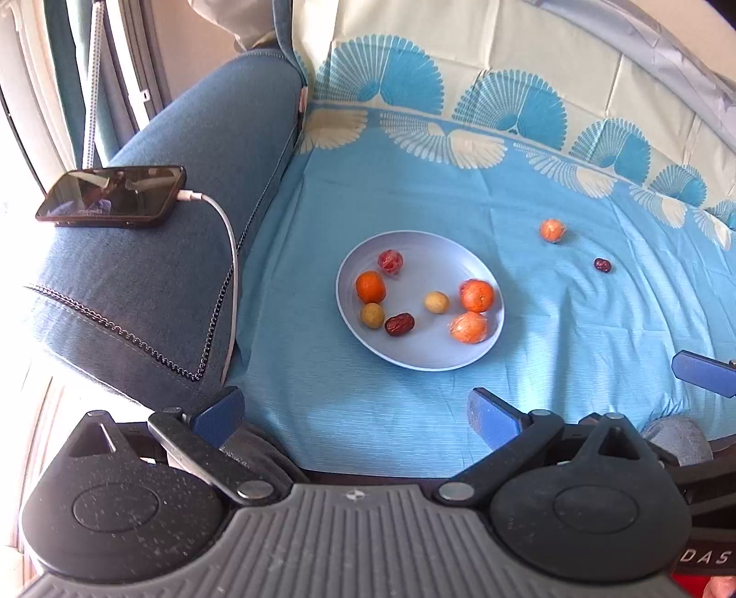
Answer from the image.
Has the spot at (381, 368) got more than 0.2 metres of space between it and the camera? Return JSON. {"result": true}
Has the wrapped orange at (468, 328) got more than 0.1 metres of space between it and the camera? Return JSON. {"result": true}
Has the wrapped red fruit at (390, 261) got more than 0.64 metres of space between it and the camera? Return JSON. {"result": false}
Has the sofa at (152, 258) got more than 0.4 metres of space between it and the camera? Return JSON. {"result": false}
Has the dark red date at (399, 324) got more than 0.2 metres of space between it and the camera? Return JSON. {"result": true}
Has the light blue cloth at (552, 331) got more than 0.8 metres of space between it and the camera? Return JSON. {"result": false}
